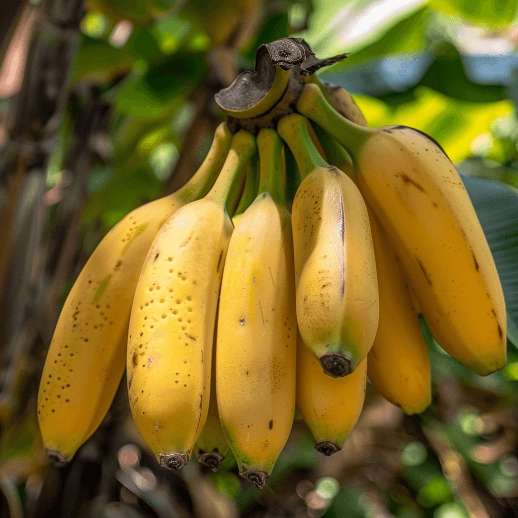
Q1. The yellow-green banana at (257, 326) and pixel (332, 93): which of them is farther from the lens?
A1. Pixel (332, 93)

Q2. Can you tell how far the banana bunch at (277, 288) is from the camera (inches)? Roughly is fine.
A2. 11 inches

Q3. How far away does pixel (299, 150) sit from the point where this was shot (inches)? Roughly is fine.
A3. 12 inches

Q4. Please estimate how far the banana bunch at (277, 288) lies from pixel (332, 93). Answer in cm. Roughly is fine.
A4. 12 centimeters

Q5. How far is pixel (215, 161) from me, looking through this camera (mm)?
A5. 339 millimeters

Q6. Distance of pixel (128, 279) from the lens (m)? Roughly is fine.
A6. 0.30 meters

